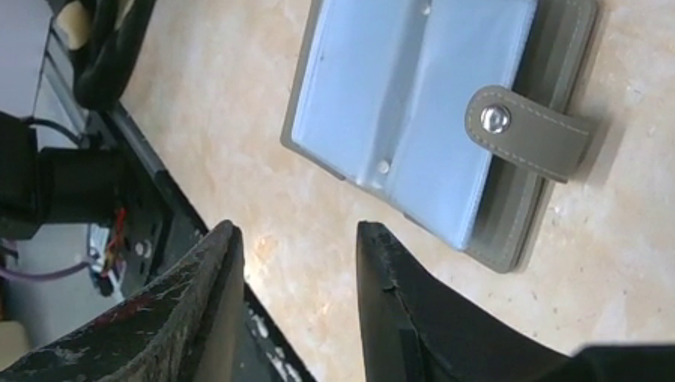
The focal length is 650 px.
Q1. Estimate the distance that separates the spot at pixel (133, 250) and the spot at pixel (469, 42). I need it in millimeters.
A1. Around 352 mm.

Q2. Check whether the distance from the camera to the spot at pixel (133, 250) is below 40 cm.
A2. nope

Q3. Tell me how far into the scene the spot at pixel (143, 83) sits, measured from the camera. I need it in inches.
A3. Estimated at 20.9 in.

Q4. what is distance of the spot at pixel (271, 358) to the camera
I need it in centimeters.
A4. Its depth is about 37.5 cm.

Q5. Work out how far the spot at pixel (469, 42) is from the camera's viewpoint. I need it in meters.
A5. 0.246 m.

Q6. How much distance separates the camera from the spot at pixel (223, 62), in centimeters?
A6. Maybe 42.5 cm.

